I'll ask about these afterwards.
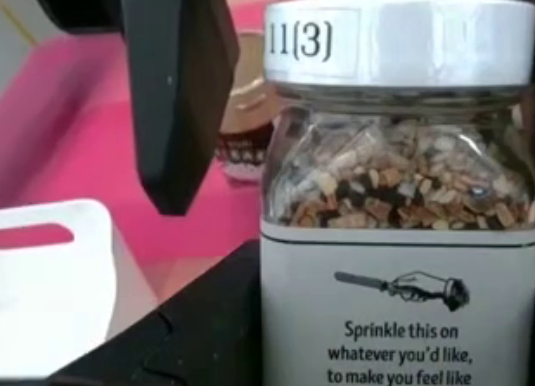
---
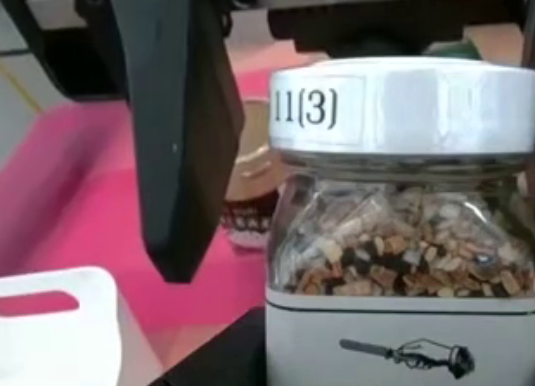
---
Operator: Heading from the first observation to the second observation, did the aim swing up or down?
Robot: Up
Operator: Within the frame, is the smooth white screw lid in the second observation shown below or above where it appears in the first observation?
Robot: Below
